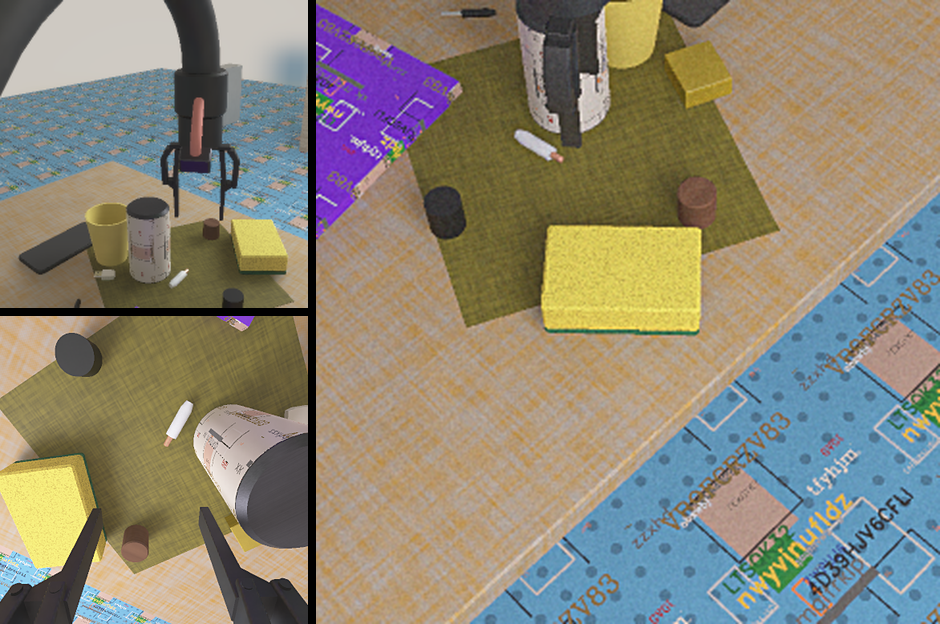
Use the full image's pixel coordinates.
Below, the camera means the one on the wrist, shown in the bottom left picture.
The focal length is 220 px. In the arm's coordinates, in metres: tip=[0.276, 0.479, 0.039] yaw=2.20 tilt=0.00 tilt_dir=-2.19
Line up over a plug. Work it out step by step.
Plug: at (178, 422)
Where the gripper would land: (150, 465)
Offset right in the image: about 0.027 m
Offset up in the image: about 0.047 m
Image right, in the arm's axes = (cos(yaw), sin(yaw)) = (cos(2.20), sin(2.20)) = (-0.589, 0.808)
Image up, in the arm's axes = (-sin(yaw), cos(yaw)) = (-0.808, -0.589)
Move = offset right * image right + offset up * image up = 0.027 * (-0.589, 0.808) + 0.047 * (-0.808, -0.589) = (-0.054, -0.006) m
New position = tip + move = (0.276, 0.479) + (-0.054, -0.006) = (0.222, 0.473) m
Length of the move = sqrt((-0.054)^2 + (-0.006)^2) = 0.054 m
Lined up before the move (within 0.02 m)? 0.054 >= 0.02, so no
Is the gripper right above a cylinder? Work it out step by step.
Cylinder: at (135, 544)
Where the gripper would land: (150, 465)
Offset right in the image: about -0.016 m
Offset up in the image: about -0.078 m
Image right, in the arm's axes = (cos(yaw), sin(yaw)) = (cos(2.20), sin(2.20)) = (-0.589, 0.808)
Image up, in the arm's axes = (-sin(yaw), cos(yaw)) = (-0.808, -0.589)
Move = offset right * image right + offset up * image up = -0.016 * (-0.589, 0.808) + (-0.078) * (-0.808, -0.589) = (0.072, 0.033) m
New position = tip + move = (0.276, 0.479) + (0.072, 0.033) = (0.348, 0.512) m
Length of the move = sqrt(0.072^2 + 0.033^2) = 0.079 m
Lined up (within 0.02 m)? 0.079 >= 0.02, so no
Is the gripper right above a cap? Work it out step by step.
Cap: at (78, 355)
Where the gripper would land: (150, 465)
Offset right in the image: about -0.052 m
Offset up in the image: about 0.100 m
Image right, in the arm's axes = (cos(yaw), sin(yaw)) = (cos(2.20), sin(2.20)) = (-0.589, 0.808)
Image up, in the arm's axes = (-sin(yaw), cos(yaw)) = (-0.808, -0.589)
Move = offset right * image right + offset up * image up = -0.052 * (-0.589, 0.808) + 0.100 * (-0.808, -0.589) = (-0.050, -0.101) m
New position = tip + move = (0.276, 0.479) + (-0.050, -0.101) = (0.226, 0.378) m
Length of the move = sqrt((-0.050)^2 + (-0.101)^2) = 0.113 m
Lined up (within 0.02 m)? 0.113 >= 0.02, so no
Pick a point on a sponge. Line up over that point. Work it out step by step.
Sponge: at (50, 505)
Where the gripper would land: (150, 465)
Offset right in the image: about -0.094 m
Offset up in the image: about -0.026 m
Image right, in the arm's axes = (cos(yaw), sin(yaw)) = (cos(2.20), sin(2.20)) = (-0.589, 0.808)
Image up, in the arm's axes = (-sin(yaw), cos(yaw)) = (-0.808, -0.589)
Move = offset right * image right + offset up * image up = -0.094 * (-0.589, 0.808) + (-0.026) * (-0.808, -0.589) = (0.076, -0.061) m
New position = tip + move = (0.276, 0.479) + (0.076, -0.061) = (0.352, 0.418) m
Length of the move = sqrt(0.076^2 + (-0.061)^2) = 0.097 m
Lined up before the move (within 0.02 m)? 0.097 >= 0.02, so no
